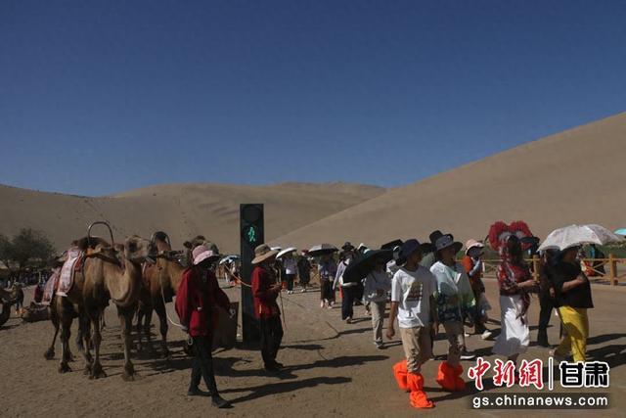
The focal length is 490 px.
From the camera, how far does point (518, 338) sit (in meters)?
6.39

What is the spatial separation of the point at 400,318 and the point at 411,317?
5.4 inches

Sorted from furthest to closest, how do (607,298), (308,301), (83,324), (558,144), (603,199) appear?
(558,144) > (603,199) > (308,301) > (607,298) > (83,324)

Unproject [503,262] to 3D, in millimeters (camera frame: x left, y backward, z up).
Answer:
(-2601, -6703, -736)

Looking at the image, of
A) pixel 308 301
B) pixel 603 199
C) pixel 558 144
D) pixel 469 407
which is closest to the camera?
pixel 469 407

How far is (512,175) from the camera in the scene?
65938mm

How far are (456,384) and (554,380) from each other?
144 cm

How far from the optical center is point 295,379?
7645 millimetres

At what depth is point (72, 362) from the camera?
9477 mm

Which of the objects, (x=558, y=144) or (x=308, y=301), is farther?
(x=558, y=144)

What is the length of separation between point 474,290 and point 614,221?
135ft

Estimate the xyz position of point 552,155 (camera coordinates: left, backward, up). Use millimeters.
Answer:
(-32929, -67500, 7407)

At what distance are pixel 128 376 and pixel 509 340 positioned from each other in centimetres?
577

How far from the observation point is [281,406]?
20.8 feet

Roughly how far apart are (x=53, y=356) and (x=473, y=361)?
8145 millimetres

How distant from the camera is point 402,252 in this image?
6137 mm

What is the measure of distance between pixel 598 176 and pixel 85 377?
59634mm

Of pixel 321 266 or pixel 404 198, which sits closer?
pixel 321 266

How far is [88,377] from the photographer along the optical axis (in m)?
8.17

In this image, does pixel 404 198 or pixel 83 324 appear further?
pixel 404 198

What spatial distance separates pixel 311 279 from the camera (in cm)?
3170

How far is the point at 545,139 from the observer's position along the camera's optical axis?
78.0 m

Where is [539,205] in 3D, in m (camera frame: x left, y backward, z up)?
(-24.32, -52.66, 0.42)
